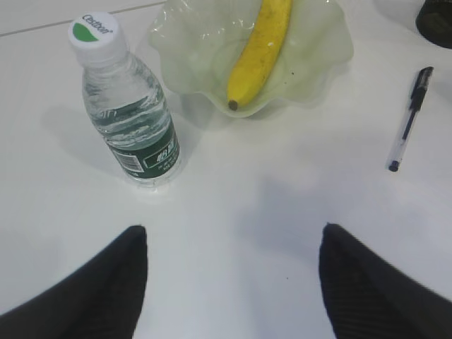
- The plate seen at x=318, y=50: how far in front of the fingers, along the direction the hand points (centimetres)?
- 32.1cm
- In the wrist camera, up or down from the end effector centerline, how far is the plate (centimetres)?
- up 4.4cm
- If the end effector travels 7cm straight along where it's pointed, does it stop short of the bottle? (Y/N)
- Y
- What about the banana, within 60cm of the jaw tips? (Y/N)
- Y
- Is the plate located on the left relative to the gripper in this image? (Y/N)
- N
